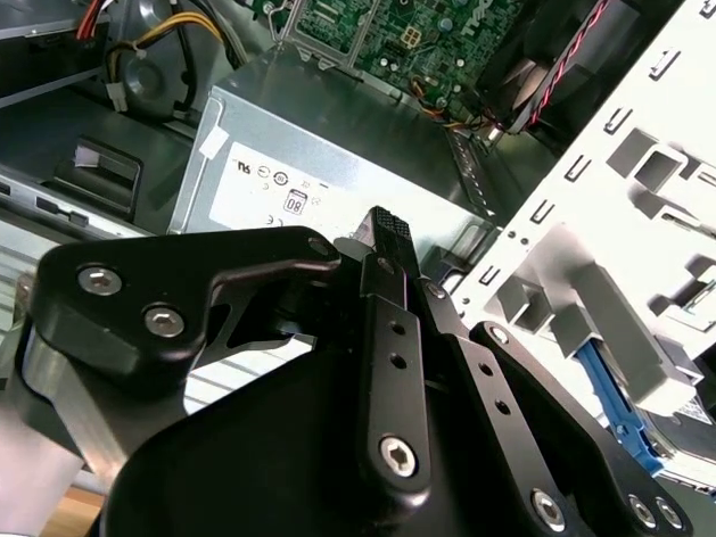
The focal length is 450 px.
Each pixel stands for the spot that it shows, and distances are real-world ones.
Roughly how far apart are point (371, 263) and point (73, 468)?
1.346 feet

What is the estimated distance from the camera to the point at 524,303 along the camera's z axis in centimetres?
38.1

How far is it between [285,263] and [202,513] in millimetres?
58

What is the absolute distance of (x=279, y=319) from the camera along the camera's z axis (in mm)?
110

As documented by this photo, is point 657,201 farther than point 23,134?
Yes

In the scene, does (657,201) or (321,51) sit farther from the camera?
(657,201)

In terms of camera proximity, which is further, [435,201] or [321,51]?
[321,51]

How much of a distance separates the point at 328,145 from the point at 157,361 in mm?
148

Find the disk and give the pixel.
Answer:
(618, 396)

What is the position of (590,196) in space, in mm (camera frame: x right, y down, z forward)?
(189, -59, 364)

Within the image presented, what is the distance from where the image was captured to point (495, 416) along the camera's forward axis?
79 millimetres

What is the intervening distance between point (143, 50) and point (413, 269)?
9.14 inches

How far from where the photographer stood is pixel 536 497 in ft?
0.212

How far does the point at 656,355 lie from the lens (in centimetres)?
29.9

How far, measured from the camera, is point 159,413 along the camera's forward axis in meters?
0.068

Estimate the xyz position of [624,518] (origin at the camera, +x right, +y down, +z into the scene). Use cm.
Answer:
(4.4, 4.1, 7.4)

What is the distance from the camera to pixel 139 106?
33.5 cm

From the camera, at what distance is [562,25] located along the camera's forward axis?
19.0 cm

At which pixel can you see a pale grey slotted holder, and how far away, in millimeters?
(586, 280), 397 millimeters
